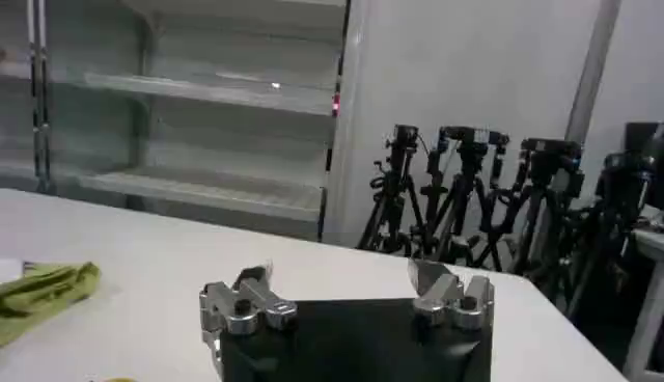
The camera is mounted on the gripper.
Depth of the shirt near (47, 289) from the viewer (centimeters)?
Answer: 37.3 cm
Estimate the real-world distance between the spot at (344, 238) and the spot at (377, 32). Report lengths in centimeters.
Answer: 98.4 cm
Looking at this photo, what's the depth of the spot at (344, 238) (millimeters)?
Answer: 1731 mm
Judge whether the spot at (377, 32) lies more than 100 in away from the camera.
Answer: No
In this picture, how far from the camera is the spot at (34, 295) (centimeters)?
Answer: 36.4 cm
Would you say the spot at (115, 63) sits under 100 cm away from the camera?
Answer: No
